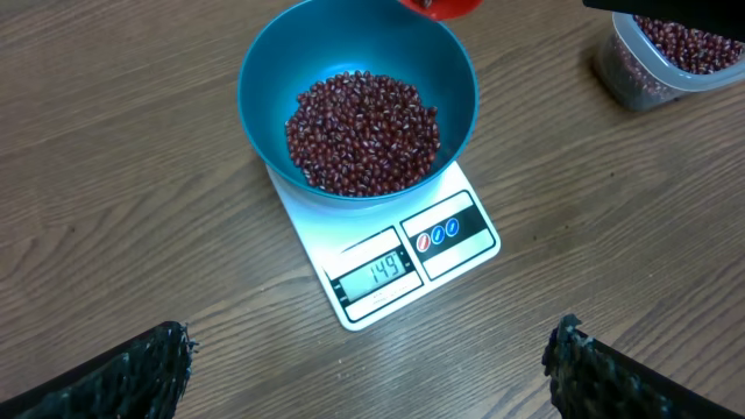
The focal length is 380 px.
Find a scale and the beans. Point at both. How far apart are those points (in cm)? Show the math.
Scale: pixel (312, 225), depth: about 31.8 cm
Beans: pixel (363, 130), depth: about 30.2 cm
Offset across the image: about 8.7 cm
Depth offset = 31.8 - 30.2 = 1.6 cm
Total distance = sqrt(offset across the image^2 + depth offset^2) = sqrt(8.7^2 + 1.6^2) = 8.8 cm
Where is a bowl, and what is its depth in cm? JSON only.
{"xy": [350, 48], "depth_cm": 32.8}
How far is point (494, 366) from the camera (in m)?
0.31
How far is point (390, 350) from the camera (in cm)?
31.3
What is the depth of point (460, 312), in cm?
32.5
